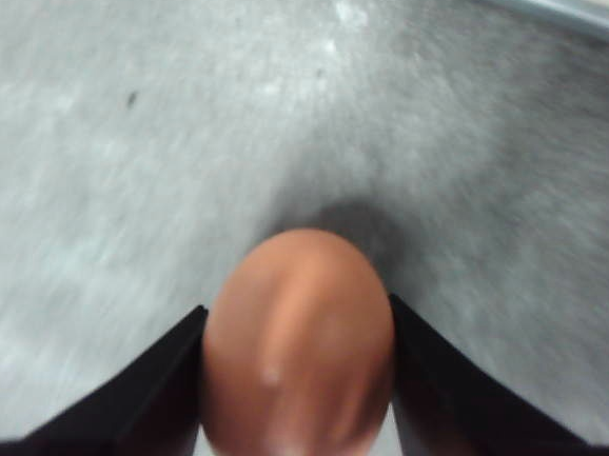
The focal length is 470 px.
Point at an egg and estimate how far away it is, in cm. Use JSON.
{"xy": [298, 339], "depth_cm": 8.4}
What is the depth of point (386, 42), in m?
0.132
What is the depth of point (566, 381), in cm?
12.3
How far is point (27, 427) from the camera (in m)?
0.146
